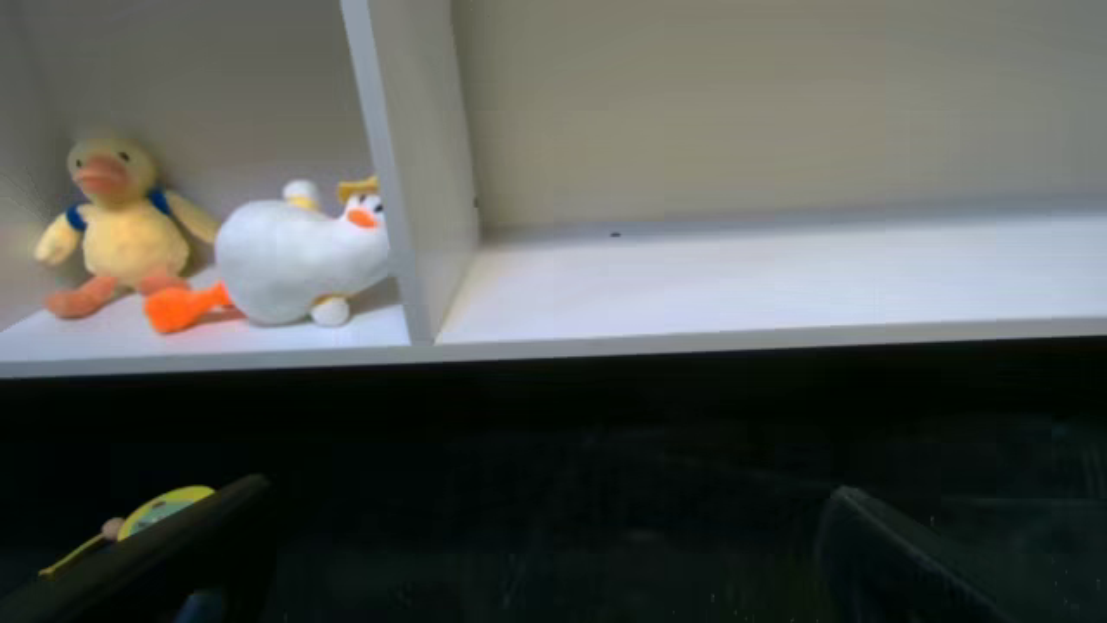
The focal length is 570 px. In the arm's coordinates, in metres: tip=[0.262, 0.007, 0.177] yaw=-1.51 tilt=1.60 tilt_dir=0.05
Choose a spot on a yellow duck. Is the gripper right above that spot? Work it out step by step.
Yellow duck: pixel (135, 248)
Going straight down, the gripper lands: below the image
Offset right in the image ~ -0.310 m
Offset up in the image ~ 0.305 m
Image right, in the arm's axes = (cos(yaw), sin(yaw)) = (cos(-1.51), sin(-1.51)) = (0.061, -0.998)
Image up, in the arm's axes = (-sin(yaw), cos(yaw)) = (0.998, 0.061)
Move = offset right * image right + offset up * image up = -0.310 * (0.061, -0.998) + 0.305 * (0.998, 0.061) = (0.285, 0.328) m
New position = tip + move = (0.262, 0.007) + (0.285, 0.328) = (0.547, 0.335) m
Distance to move = sqrt(0.285**2 + 0.328**2) = 0.435 m
Lined up (within 0.02 m)? 0.435 >= 0.02, so no
